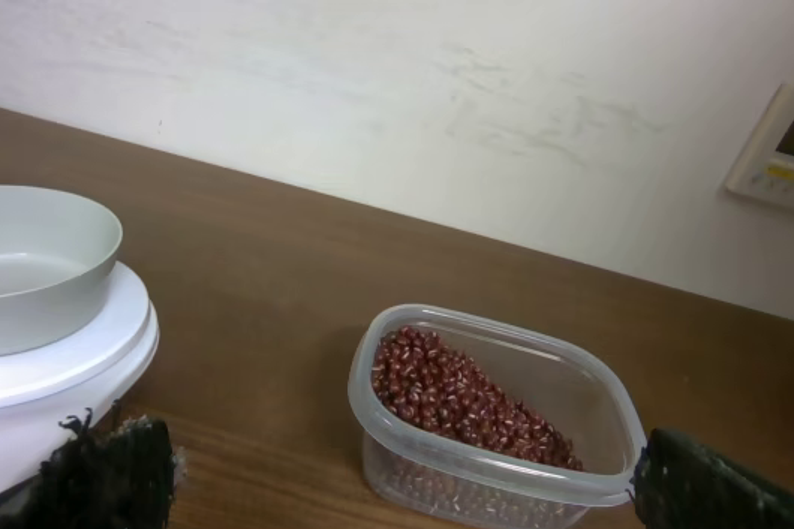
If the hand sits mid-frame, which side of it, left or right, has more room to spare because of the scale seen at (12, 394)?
right
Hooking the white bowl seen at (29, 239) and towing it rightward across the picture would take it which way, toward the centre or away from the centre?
toward the centre
